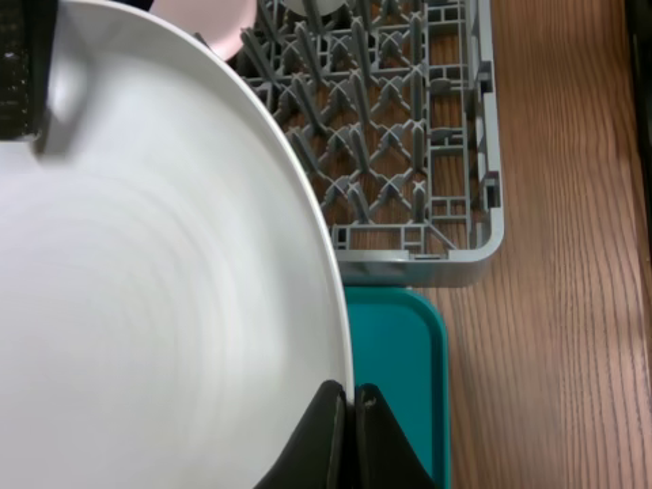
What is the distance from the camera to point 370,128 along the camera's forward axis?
0.454m

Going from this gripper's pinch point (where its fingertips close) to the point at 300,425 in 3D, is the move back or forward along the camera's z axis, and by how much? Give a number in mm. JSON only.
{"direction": "back", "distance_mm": 23}

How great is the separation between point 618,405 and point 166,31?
42.8 centimetres

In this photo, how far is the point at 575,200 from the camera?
15.96 inches

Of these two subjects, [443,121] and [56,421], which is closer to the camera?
[56,421]

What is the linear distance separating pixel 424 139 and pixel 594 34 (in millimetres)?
211

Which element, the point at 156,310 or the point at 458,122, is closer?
the point at 156,310

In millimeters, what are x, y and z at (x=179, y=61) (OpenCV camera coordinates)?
(-40, -51, 125)

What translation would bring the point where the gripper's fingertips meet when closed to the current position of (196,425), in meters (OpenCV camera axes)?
(-0.044, 0.022, 0.042)

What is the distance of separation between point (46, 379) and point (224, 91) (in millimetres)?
110

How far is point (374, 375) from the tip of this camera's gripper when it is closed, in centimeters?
32.6

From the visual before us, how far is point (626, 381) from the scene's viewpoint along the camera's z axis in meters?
0.365

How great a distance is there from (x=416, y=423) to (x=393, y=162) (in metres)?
0.248

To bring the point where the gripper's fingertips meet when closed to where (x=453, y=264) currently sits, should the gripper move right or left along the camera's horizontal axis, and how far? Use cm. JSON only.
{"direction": "right", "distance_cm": 9.0}

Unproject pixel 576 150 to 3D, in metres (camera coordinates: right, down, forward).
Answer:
(0.244, -0.092, 0.415)

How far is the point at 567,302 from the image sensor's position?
38.8 centimetres

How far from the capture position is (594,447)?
14.15 inches

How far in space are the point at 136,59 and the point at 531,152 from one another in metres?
0.392

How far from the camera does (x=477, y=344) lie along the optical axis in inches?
15.60

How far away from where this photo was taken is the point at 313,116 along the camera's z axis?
0.463 meters

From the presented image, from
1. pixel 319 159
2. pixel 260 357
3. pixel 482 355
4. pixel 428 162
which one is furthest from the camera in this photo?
pixel 319 159

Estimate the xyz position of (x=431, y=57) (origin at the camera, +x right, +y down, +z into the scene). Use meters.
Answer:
(0.111, -0.197, 0.459)

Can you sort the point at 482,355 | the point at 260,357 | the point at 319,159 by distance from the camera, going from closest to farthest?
the point at 260,357 < the point at 482,355 < the point at 319,159

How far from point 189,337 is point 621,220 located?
0.409 metres

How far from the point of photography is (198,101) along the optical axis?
0.420 feet

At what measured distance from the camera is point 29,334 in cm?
14.9

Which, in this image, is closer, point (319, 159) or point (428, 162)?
point (428, 162)
